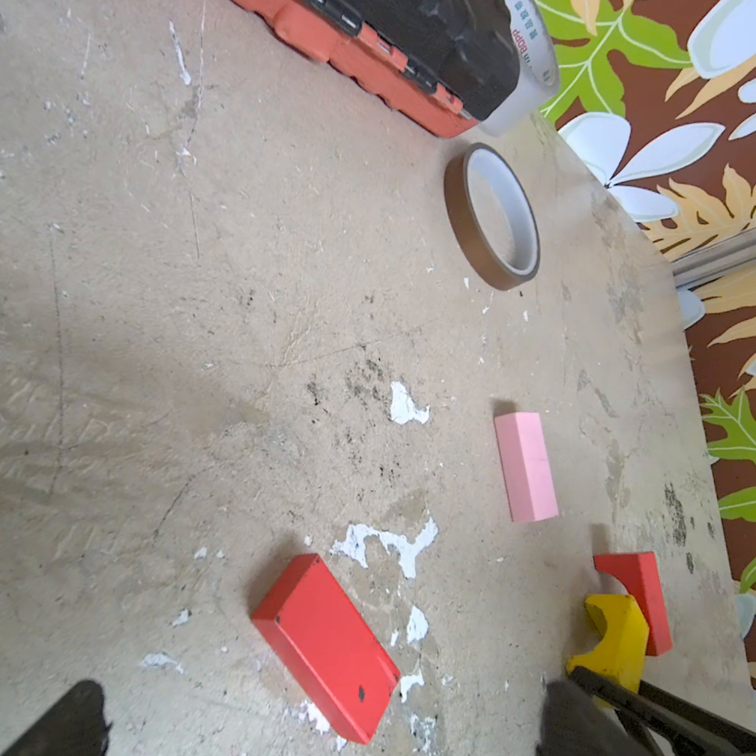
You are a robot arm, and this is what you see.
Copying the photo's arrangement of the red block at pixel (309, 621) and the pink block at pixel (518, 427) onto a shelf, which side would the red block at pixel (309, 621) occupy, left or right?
left
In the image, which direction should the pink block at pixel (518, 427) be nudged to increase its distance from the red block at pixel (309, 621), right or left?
right
